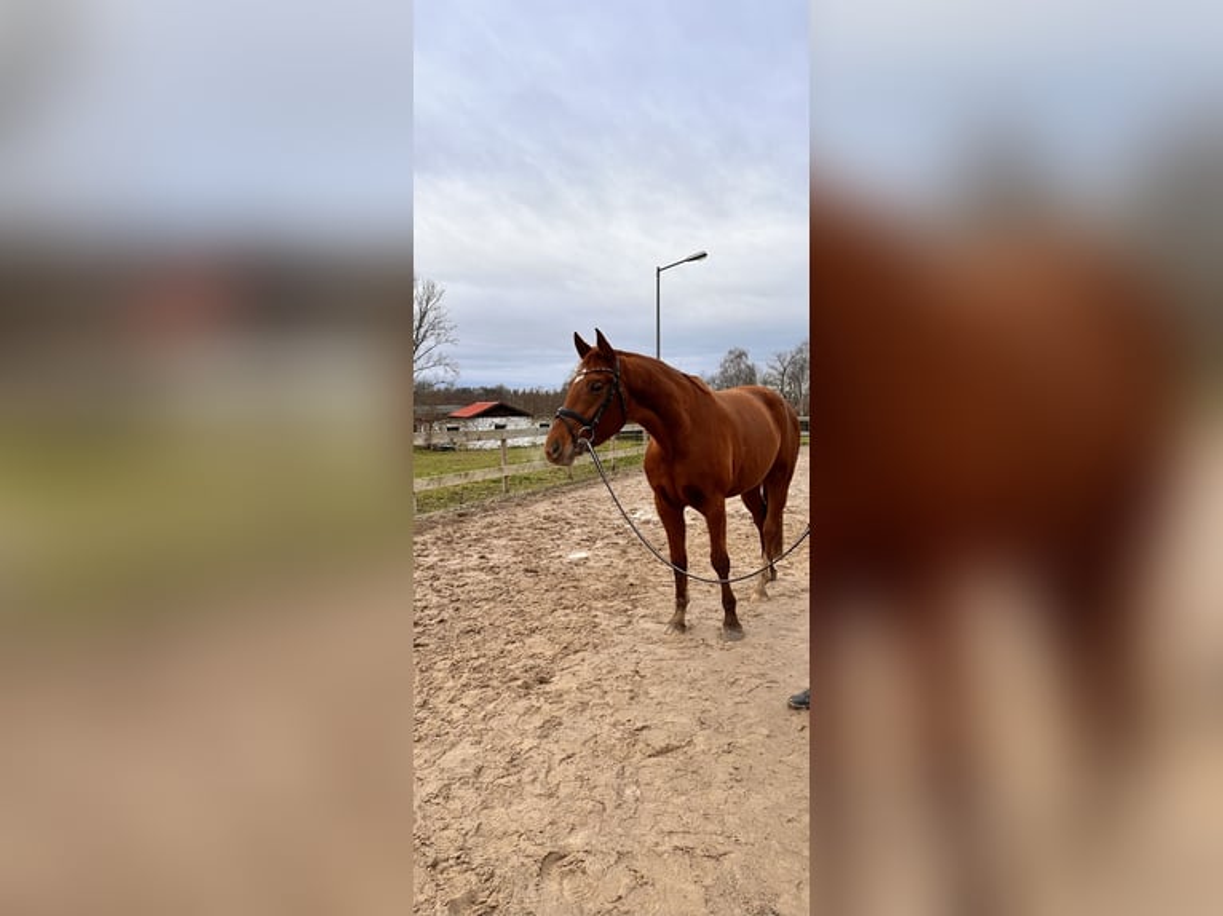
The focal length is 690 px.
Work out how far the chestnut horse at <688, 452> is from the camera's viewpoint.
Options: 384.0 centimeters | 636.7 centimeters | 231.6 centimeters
384.0 centimeters
